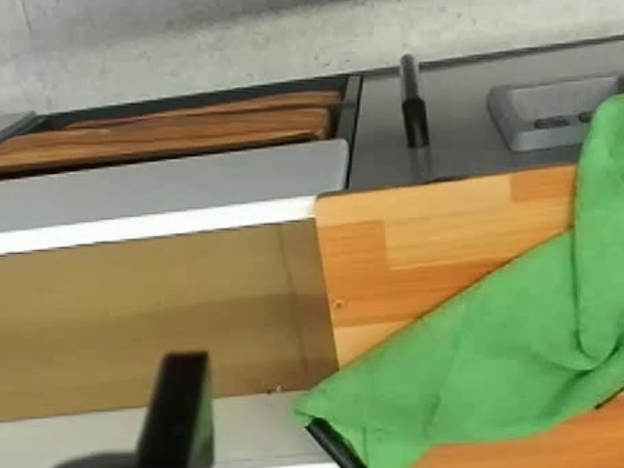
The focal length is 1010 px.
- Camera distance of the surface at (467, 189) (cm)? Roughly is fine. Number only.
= 54
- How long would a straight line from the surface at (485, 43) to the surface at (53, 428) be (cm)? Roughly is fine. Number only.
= 61
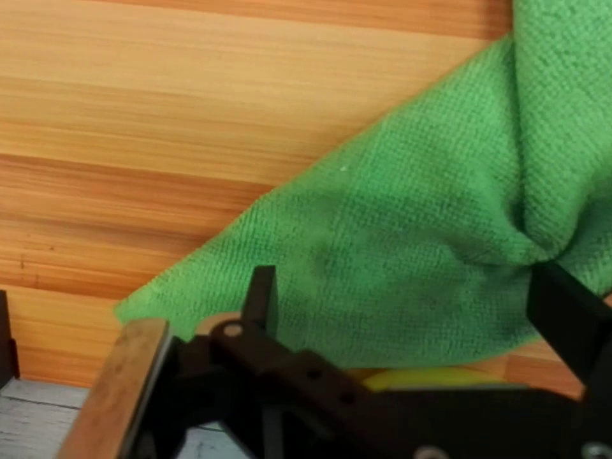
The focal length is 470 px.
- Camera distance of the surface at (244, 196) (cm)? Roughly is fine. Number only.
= 19
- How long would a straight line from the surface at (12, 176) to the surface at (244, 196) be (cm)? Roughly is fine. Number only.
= 10
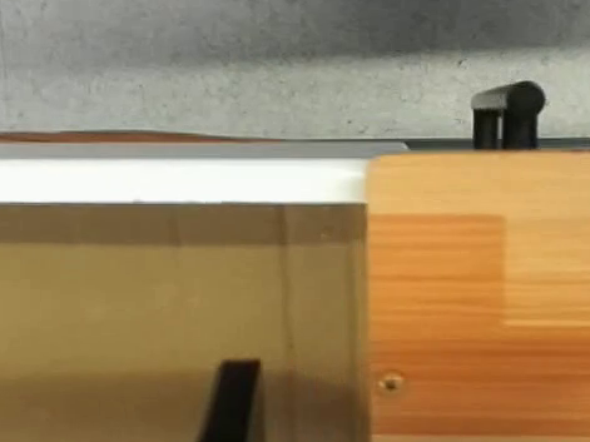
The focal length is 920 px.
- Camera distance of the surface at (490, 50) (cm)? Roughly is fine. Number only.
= 77
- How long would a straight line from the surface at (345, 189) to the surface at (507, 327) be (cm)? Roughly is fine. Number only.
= 6
